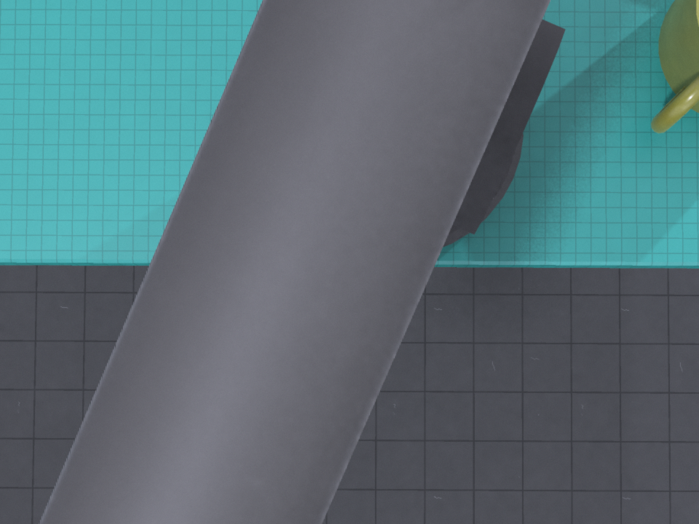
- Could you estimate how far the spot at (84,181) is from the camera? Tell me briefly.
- It's about 952 millimetres away.
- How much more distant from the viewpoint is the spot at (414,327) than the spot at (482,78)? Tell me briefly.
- Estimated 1389 millimetres.
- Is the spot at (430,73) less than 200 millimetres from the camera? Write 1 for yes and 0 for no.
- 0
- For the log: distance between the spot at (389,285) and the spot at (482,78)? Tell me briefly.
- It's about 68 millimetres.
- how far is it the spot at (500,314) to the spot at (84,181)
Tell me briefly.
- I get 986 millimetres.
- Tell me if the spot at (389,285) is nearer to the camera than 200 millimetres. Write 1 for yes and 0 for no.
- 0
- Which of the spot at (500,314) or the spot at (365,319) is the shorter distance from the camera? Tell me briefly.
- That's the spot at (365,319).
